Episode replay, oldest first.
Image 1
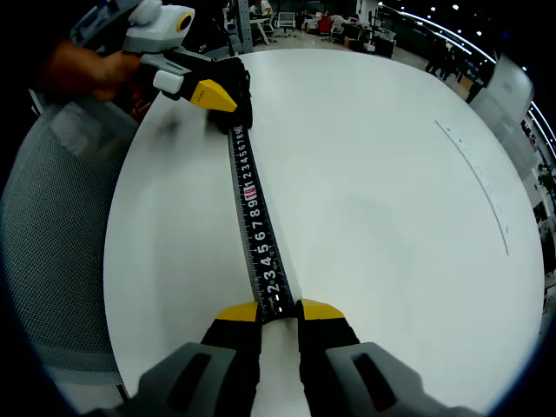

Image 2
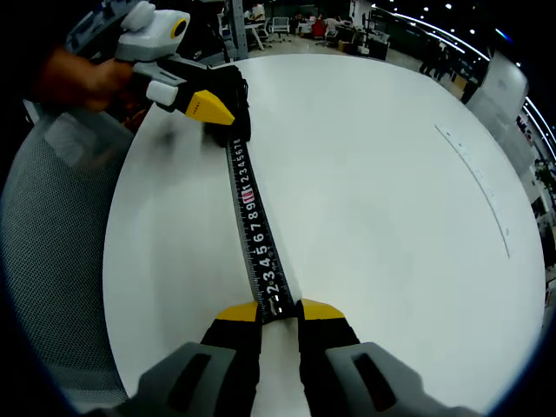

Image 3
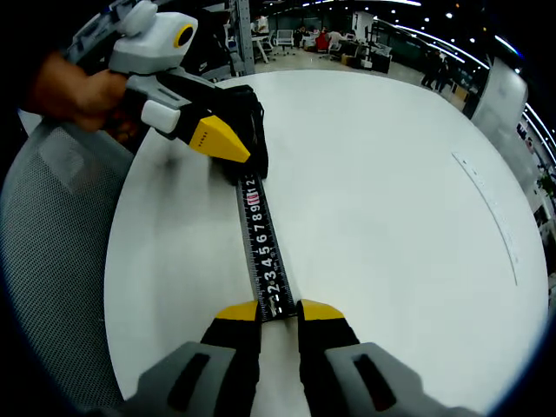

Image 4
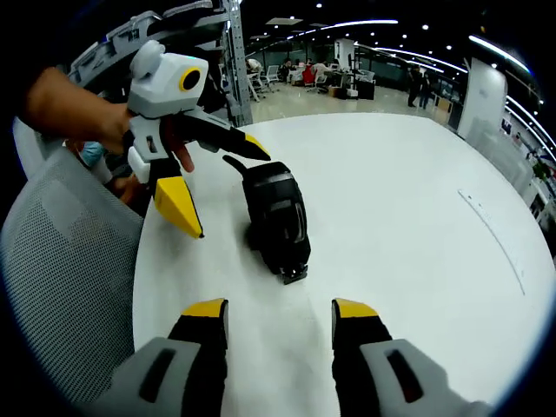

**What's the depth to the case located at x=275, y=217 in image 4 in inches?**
6 in

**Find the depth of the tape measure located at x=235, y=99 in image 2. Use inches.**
6 in

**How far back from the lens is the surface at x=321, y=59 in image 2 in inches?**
16 in

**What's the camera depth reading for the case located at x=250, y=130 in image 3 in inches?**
6 in

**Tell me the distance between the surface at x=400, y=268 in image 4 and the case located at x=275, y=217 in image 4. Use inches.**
6 in

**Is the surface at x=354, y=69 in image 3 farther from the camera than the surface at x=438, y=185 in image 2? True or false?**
true

